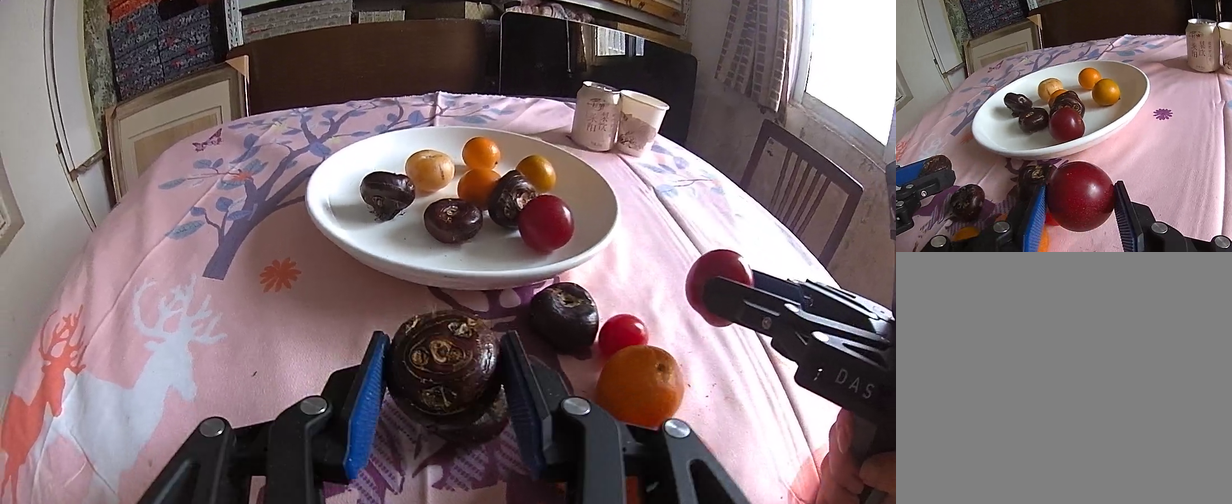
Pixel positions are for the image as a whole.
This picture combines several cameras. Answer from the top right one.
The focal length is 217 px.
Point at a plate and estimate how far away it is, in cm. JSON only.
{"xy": [1115, 125], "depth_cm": 20.6}
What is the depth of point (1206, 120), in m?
0.23
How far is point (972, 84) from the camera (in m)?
0.57
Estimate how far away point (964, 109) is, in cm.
43.1
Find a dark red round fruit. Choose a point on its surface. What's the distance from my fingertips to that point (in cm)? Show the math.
Where the fingertips would meet: pixel (1083, 192), depth ≈ 12.9 cm
Dark red round fruit: pixel (1080, 200), depth ≈ 10.7 cm
Ahead = object depth − fingertip depth = 10.7 − 12.9 = -2.2 cm
Right of the fingertips ≈ -0.2 cm
Down from the fingertips ≈ -0.2 cm
Total distance = √(ahead² + right² + down²) = √((-2.2)² + (-0.2)² + (-0.2)²) = 2.2 cm
